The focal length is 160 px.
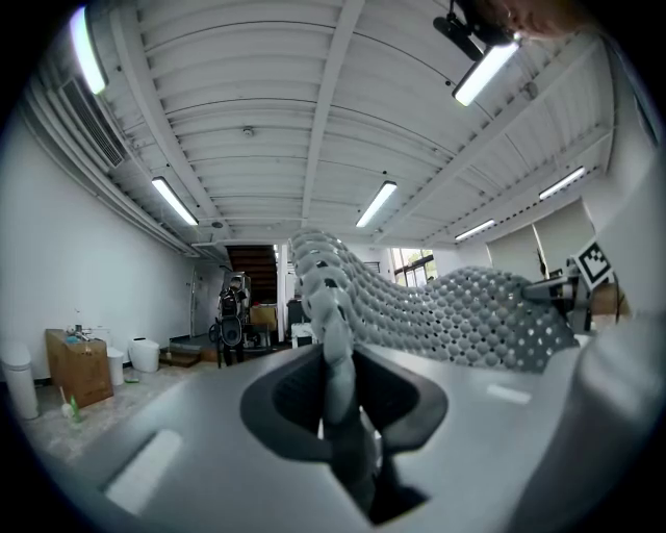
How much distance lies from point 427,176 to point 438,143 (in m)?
0.620

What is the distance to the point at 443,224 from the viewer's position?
3.542 meters

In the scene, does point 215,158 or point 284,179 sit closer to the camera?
point 215,158

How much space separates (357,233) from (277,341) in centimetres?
314.5

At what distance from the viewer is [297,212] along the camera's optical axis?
111.33 inches

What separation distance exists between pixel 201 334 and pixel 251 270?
8.152ft

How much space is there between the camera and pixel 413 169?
192.5cm

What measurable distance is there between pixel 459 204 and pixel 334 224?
107.81 inches

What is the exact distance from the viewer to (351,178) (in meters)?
2.108

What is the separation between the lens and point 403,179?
2.141 m

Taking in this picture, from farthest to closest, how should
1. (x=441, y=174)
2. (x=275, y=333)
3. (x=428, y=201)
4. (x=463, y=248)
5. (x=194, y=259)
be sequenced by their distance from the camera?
(x=463, y=248)
(x=194, y=259)
(x=275, y=333)
(x=428, y=201)
(x=441, y=174)

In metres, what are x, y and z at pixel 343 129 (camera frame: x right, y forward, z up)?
(0.071, 1.372, 1.435)

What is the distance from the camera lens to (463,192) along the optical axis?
2.315 metres

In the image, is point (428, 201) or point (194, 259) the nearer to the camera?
point (428, 201)

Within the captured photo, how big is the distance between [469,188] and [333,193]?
2517 mm

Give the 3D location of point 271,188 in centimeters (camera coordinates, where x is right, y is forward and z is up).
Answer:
(-99.8, 213.6, 113.4)

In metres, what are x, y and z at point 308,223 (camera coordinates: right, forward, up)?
(-0.612, 3.258, 0.870)

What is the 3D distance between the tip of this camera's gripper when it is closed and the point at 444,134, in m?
2.377

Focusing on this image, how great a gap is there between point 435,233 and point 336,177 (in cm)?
352.2

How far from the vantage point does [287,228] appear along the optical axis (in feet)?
11.010

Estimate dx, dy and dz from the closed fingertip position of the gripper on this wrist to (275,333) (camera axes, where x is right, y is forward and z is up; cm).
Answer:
(-135.2, 300.1, -146.1)

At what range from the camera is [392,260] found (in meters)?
5.488

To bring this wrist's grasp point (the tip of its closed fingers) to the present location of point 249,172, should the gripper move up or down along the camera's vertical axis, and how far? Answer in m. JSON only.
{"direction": "up", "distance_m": 1.273}

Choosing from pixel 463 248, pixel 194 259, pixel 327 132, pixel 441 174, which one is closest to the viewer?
pixel 327 132

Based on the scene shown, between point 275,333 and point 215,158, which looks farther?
point 275,333

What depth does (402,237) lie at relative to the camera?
13.992ft

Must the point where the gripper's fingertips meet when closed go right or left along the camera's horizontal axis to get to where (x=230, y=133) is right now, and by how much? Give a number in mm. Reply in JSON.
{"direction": "left", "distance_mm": 1132}
